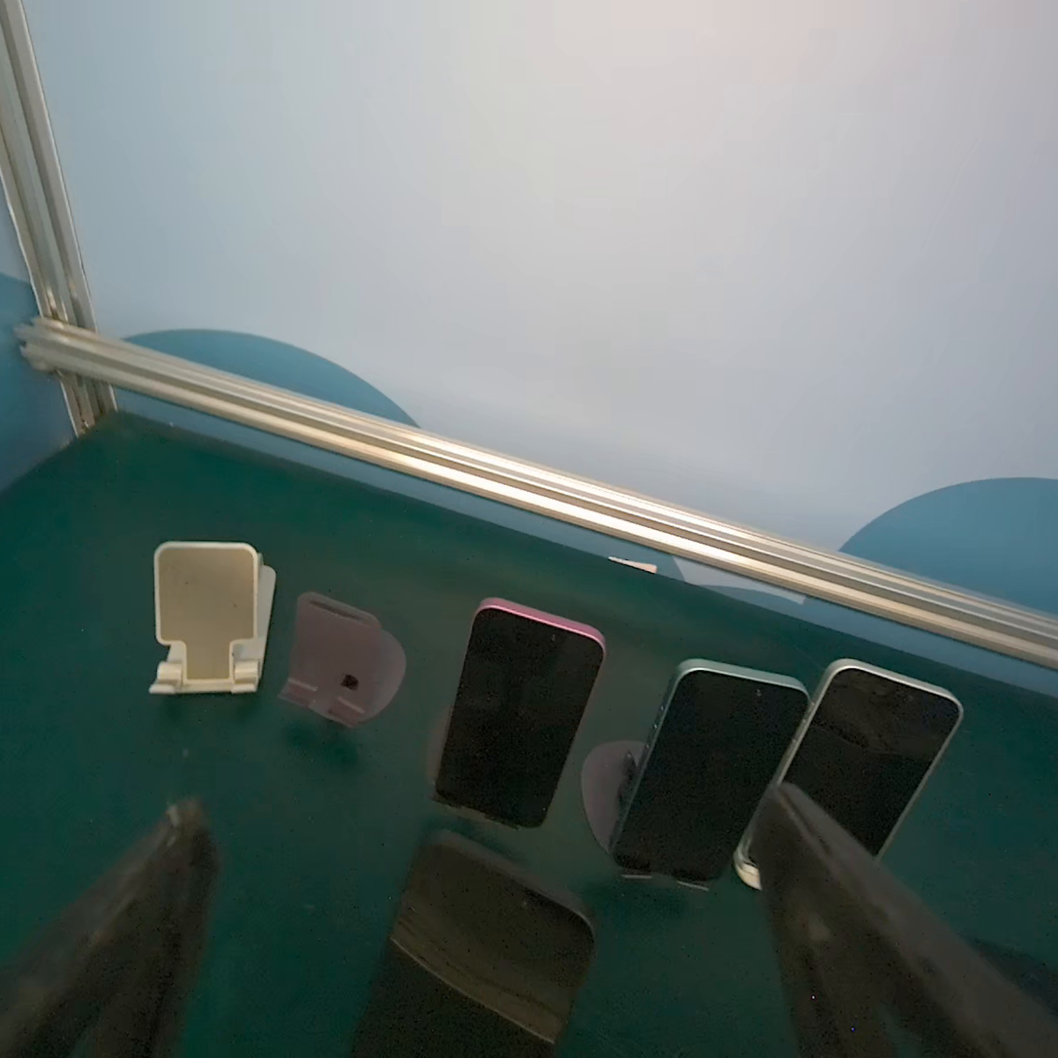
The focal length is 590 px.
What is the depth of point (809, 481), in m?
0.52
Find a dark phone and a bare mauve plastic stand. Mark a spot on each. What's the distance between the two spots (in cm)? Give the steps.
Dark phone: pixel (532, 659), depth ~ 31.4 cm
Bare mauve plastic stand: pixel (349, 655), depth ~ 39.5 cm
Offset in the image plane ~ 11.5 cm
Depth offset = 39.5 - 31.4 = 8.1 cm
Straight-line distance = sqrt(offset in the image plane**2 + depth offset**2) = sqrt(11.5**2 + 8.1**2) = 14.1 cm
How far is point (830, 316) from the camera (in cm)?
44.8
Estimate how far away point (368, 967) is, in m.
0.32
